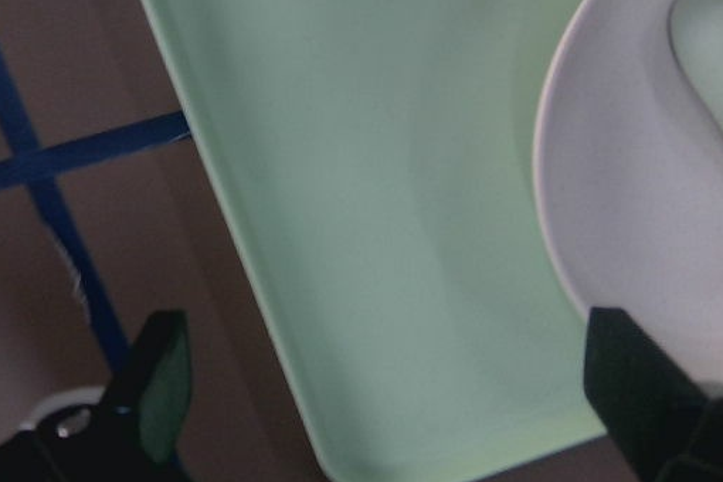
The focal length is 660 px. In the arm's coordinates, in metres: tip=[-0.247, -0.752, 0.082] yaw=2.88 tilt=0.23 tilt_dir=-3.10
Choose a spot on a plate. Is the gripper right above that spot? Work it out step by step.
Plate: at (645, 220)
Where the gripper would land: (327, 246)
Error right in the image: about 0.121 m
Error up in the image: about 0.003 m
Image right, in the arm's axes = (cos(yaw), sin(yaw)) = (cos(2.88), sin(2.88)) = (-0.966, 0.259)
Image up, in the arm's axes = (-sin(yaw), cos(yaw)) = (-0.259, -0.966)
Move = error right * image right + error up * image up = 0.121 * (-0.966, 0.259) + 0.003 * (-0.259, -0.966) = (-0.118, 0.028) m
Goal = tip + move = (-0.247, -0.752) + (-0.118, 0.028) = (-0.365, -0.724) m
Length of the move = sqrt((-0.118)^2 + 0.028^2) = 0.121 m
Lined up (within 0.02 m)? 0.121 >= 0.02, so no
